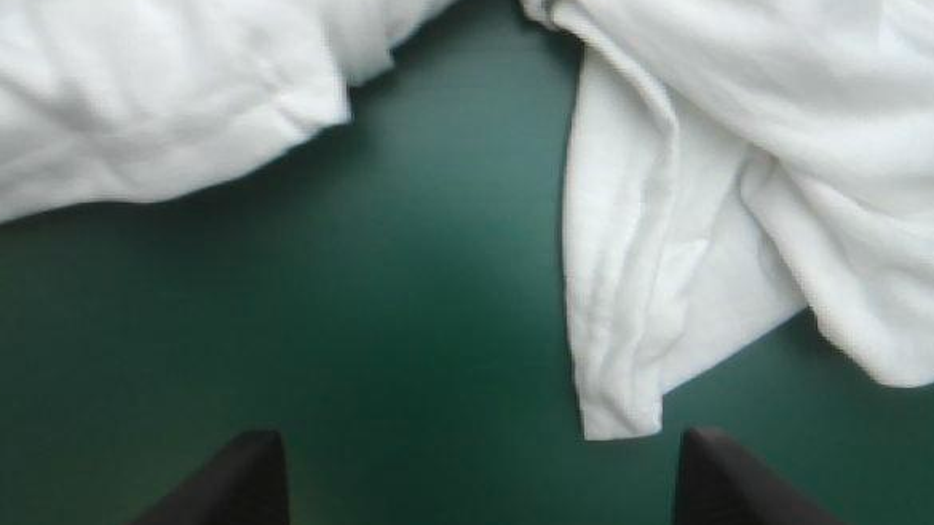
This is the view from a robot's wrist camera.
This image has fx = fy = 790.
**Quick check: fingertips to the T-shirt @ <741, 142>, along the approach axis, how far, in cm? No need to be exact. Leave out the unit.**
13

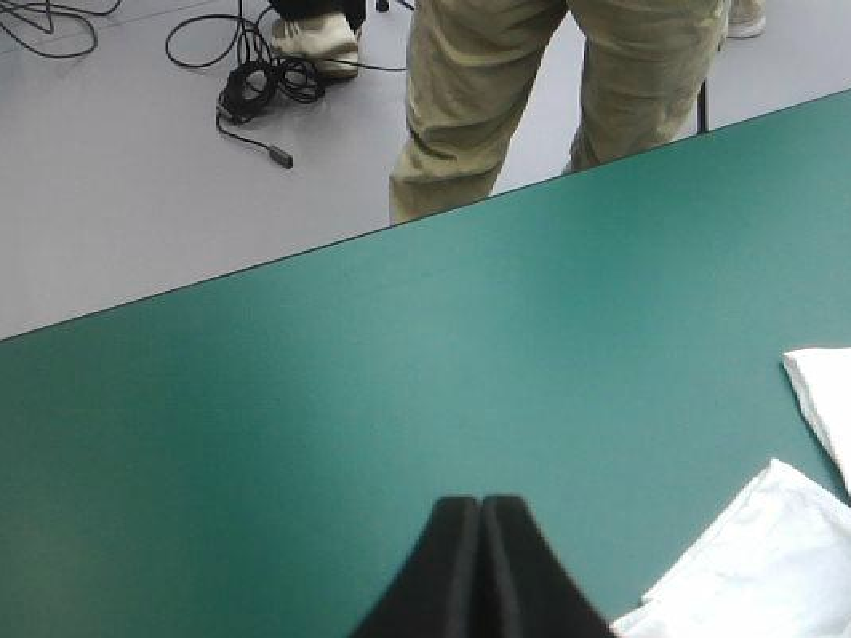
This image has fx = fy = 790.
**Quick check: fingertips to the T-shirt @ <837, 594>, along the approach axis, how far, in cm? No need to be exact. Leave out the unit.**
25

